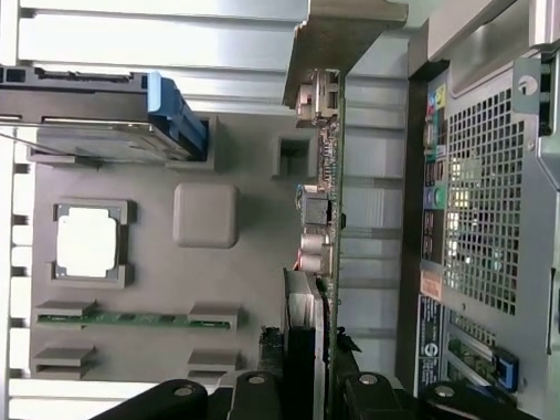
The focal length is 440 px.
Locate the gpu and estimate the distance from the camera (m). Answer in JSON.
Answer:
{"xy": [324, 203], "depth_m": 0.142}

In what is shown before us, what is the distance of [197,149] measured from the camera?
281 mm

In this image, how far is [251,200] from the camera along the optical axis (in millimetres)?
334

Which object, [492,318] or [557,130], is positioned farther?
[492,318]

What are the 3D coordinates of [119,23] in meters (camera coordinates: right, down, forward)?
(-0.125, -0.145, 0.339)

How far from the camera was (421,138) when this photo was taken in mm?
325

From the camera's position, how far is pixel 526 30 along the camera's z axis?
20.1cm

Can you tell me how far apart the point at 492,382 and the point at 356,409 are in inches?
6.36

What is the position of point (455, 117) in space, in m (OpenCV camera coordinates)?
(0.113, -0.059, 0.279)

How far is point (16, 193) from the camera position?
1.101 feet

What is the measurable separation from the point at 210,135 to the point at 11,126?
12.8 cm

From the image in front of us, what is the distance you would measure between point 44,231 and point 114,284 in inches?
2.71

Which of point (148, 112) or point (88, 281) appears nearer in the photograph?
point (148, 112)

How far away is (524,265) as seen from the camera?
0.20 meters

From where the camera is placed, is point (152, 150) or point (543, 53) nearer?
point (543, 53)

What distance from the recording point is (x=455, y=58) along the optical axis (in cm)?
28.3

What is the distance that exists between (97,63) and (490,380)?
34.3 centimetres

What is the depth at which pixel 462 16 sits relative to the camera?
23.7 centimetres
